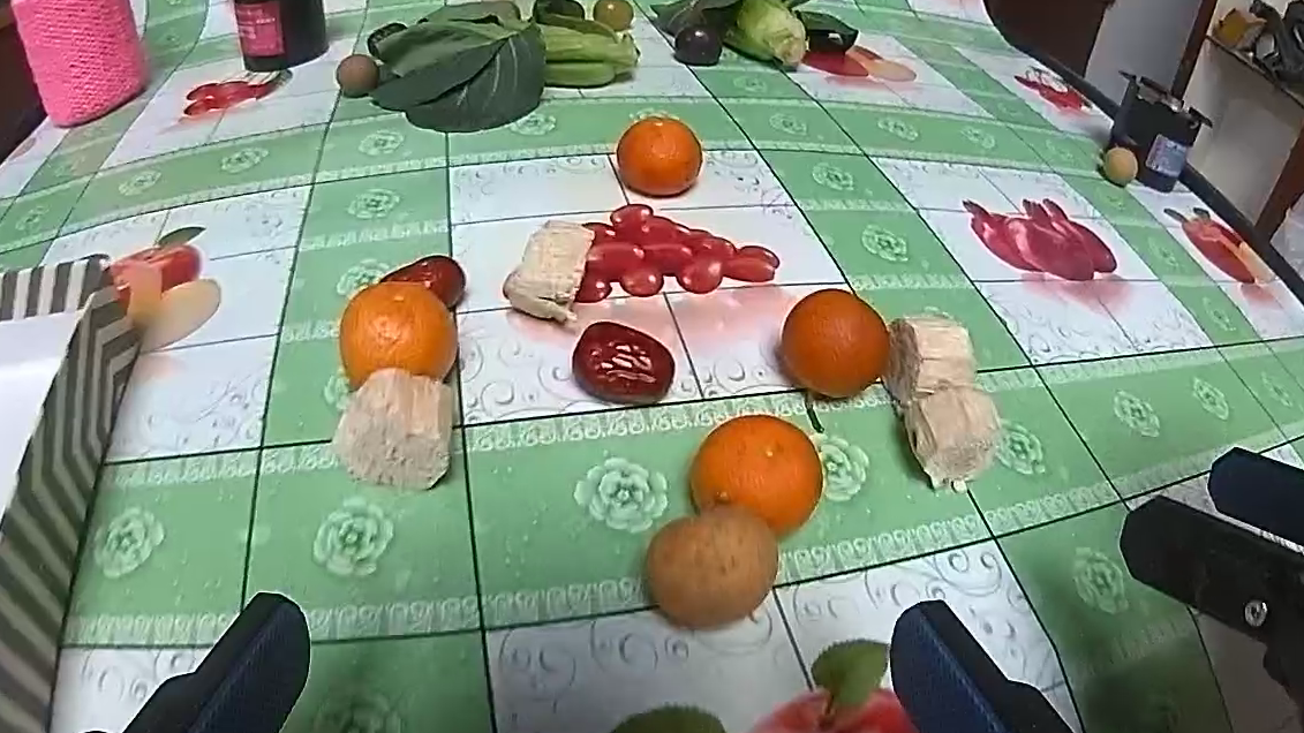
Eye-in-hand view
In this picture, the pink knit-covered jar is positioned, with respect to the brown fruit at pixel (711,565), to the left.
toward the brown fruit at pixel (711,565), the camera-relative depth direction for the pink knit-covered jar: closer
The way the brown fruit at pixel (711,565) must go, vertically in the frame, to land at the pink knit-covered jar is up.
